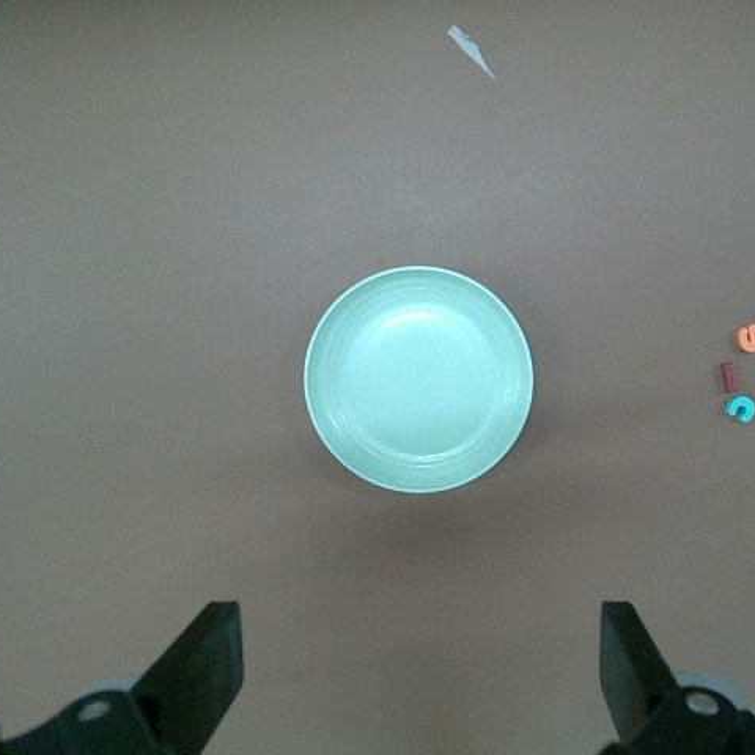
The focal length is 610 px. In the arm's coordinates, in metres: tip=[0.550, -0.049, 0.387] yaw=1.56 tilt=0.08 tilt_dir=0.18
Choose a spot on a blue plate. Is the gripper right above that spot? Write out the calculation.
Blue plate: at (419, 365)
Spot straight below the gripper: (443, 383)
Error right in the picture ≈ -0.021 m
Error up in the picture ≈ 0.017 m
Picture right, in the arm's axes = (cos(yaw), sin(yaw)) = (cos(1.56), sin(1.56)) = (0.011, 1.000)
Picture up, in the arm's axes = (-sin(yaw), cos(yaw)) = (-1.000, 0.011)
Move = error right · picture right + error up · picture up = -0.021 · (0.011, 1.000) + 0.017 · (-1.000, 0.011) = (-0.017, -0.021) m
Target = tip + move = (0.550, -0.049) + (-0.017, -0.021) = (0.533, -0.070) m
Distance to move = √((-0.017)² + (-0.021)²) = 0.027 m
Lined up (within 0.02 m)? 0.027 ≥ 0.02, so no
